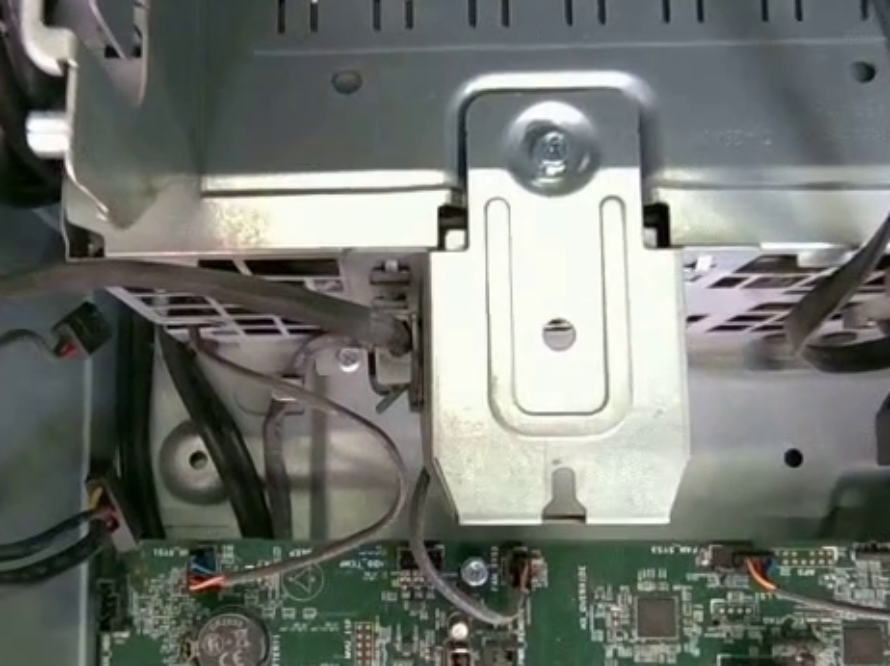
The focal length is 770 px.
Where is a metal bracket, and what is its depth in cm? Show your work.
Position in the image: (553, 320)
Endpoints: (557, 91), (557, 516)
Apparent size = 516 − 91 = 425 px
Real size ≈ 8.2 cm
Depth = focal length × real size ÷ apparent size = 770 × 8.2 ÷ 425 = 14.9 cm
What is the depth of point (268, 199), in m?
0.151
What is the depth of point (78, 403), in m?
0.215
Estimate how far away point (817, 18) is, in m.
0.145
